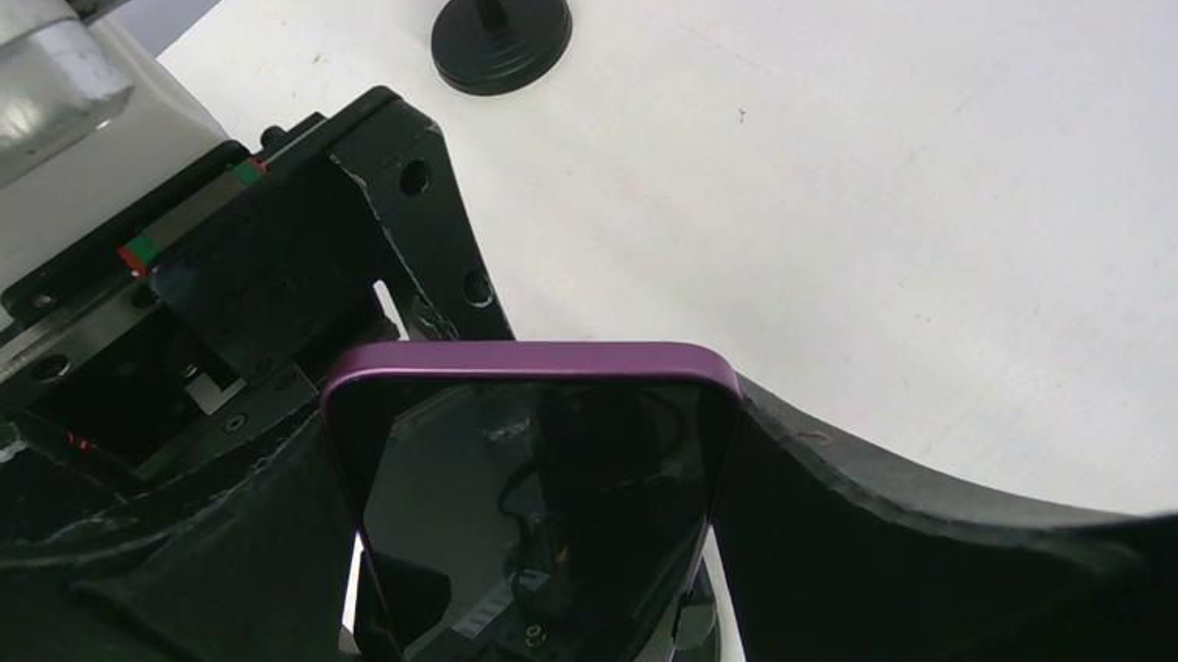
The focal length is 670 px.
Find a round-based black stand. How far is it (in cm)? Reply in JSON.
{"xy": [493, 58], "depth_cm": 50.4}
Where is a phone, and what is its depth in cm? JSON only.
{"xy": [533, 452], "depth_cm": 11.9}
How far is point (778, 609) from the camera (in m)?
0.084
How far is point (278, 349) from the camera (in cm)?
15.2
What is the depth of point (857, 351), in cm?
36.2
